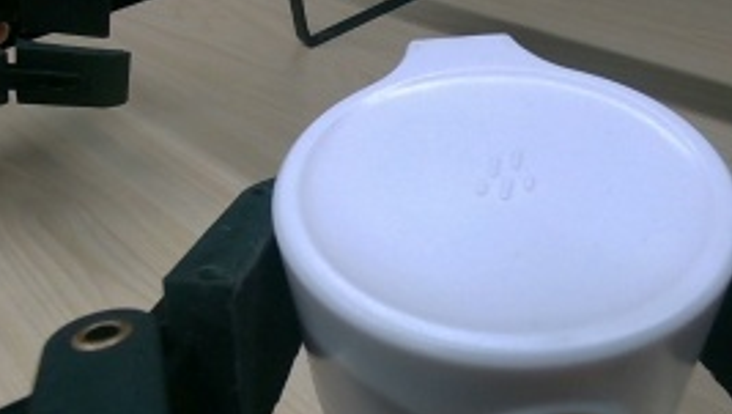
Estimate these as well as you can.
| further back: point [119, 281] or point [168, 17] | point [168, 17] |
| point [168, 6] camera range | 0.513 metres |
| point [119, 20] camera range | 0.495 metres |
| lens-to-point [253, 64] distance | 0.409 metres |
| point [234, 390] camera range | 0.073 metres |
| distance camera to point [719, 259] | 0.065 metres |
